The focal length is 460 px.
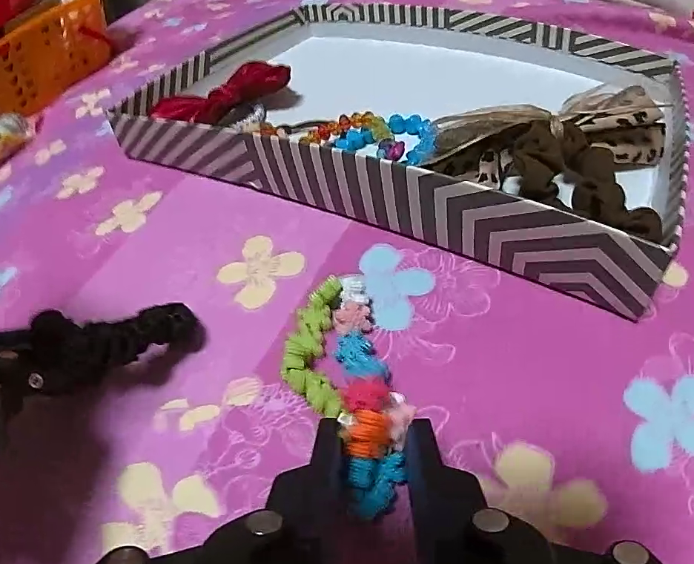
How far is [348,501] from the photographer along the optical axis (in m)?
0.116

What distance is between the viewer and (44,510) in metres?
0.125

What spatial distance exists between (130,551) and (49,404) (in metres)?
0.126

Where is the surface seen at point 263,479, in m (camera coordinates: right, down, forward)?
(-0.026, 0.059, 0.128)

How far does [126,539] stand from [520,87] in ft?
1.067

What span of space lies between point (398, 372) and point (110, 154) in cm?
28.5

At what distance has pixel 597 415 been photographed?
4.88 inches

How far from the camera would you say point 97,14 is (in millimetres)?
482

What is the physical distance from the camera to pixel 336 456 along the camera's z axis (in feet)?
0.334

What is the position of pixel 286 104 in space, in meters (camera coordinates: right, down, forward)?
(-0.042, -0.123, 0.297)

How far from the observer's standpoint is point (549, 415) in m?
0.127

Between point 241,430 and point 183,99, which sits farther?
point 183,99

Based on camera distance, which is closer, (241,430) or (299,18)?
(241,430)

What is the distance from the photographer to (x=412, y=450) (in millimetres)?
105

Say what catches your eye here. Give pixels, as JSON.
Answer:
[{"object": "multicoloured yarn hair band", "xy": [339, 378]}]

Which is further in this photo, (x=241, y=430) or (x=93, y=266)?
(x=93, y=266)

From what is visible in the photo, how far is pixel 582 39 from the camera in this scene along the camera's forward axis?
265 mm

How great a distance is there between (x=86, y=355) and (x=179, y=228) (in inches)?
3.75
